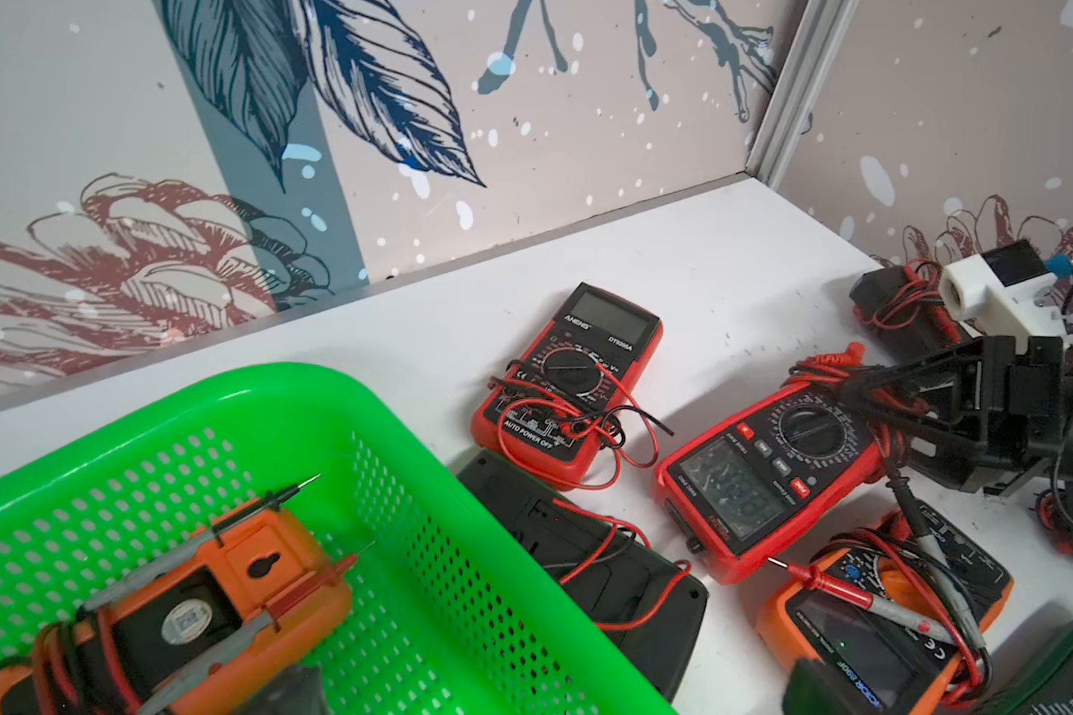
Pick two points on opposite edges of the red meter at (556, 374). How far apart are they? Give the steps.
Physical size ≈ 7.8 cm
Edges: (522, 355), (613, 406)
Size in pixels = sqrt((613 - 522)^2 + (406 - 355)^2) = 104 px
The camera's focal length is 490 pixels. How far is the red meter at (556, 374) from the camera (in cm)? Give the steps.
Distance from the camera = focal length * physical size / size in pixels = 490 * 7.8 / 104 = 36.8 cm
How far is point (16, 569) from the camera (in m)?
0.22
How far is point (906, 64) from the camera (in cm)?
54.6
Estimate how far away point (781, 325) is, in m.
0.49
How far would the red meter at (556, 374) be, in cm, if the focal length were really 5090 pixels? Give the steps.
Distance from the camera = focal length * physical size / size in pixels = 5090 * 7.8 / 104 = 381.8 cm
